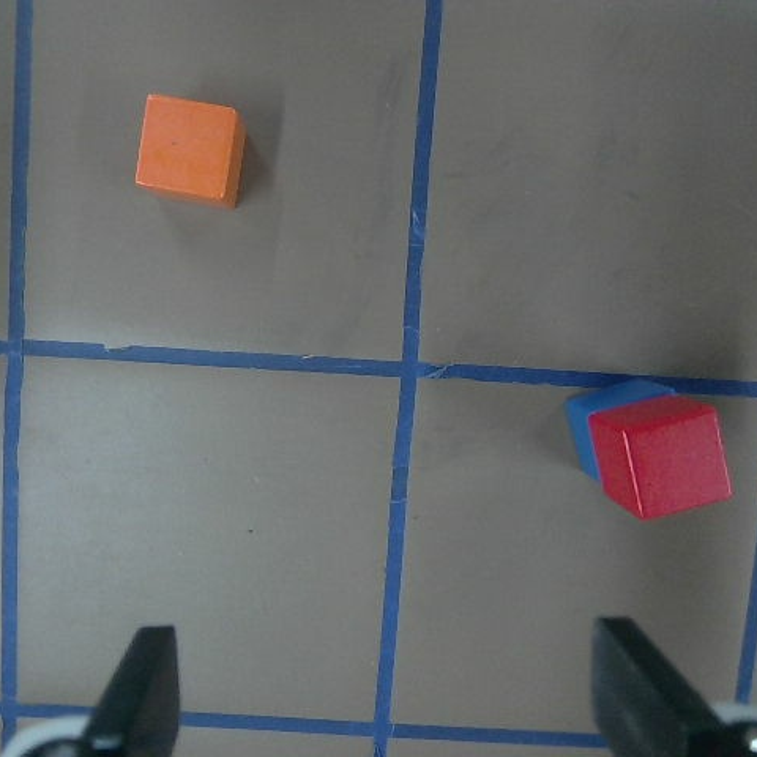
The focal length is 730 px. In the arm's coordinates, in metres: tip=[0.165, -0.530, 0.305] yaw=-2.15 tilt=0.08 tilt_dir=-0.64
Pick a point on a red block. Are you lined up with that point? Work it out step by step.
Red block: pixel (661, 456)
Going straight down, the gripper lands at: (345, 455)
Gap right in the picture ≈ 0.156 m
Gap up in the picture ≈ 0.010 m
Picture right, in the arm's axes = (cos(yaw), sin(yaw)) = (cos(-2.15), sin(-2.15)) = (-0.547, -0.837)
Picture up, in the arm's axes = (-sin(yaw), cos(yaw)) = (0.837, -0.547)
Move = gap right · picture right + gap up · picture up = 0.156 · (-0.547, -0.837) + 0.010 · (0.837, -0.547) = (-0.077, -0.136) m
New position = tip + move = (0.165, -0.530) + (-0.077, -0.136) = (0.088, -0.666) m
Length of the move = √((-0.077)² + (-0.136)²) = 0.156 m
Lined up (within 0.02 m)? 0.156 ≥ 0.02, so no
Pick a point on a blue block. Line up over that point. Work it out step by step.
Blue block: pixel (636, 390)
Going straight down, the gripper lands at: (345, 455)
Gap right in the picture ≈ 0.170 m
Gap up in the picture ≈ 0.040 m
Picture right, in the arm's axes = (cos(yaw), sin(yaw)) = (cos(-2.15), sin(-2.15)) = (-0.547, -0.837)
Picture up, in the arm's axes = (-sin(yaw), cos(yaw)) = (0.837, -0.547)
Move = gap right · picture right + gap up · picture up = 0.170 · (-0.547, -0.837) + 0.040 · (0.837, -0.547) = (-0.060, -0.164) m
New position = tip + move = (0.165, -0.530) + (-0.060, -0.164) = (0.105, -0.694) m
Length of the move = √((-0.060)² + (-0.164)²) = 0.175 m
Lined up before the move (within 0.02 m)? 0.175 ≥ 0.02, so no
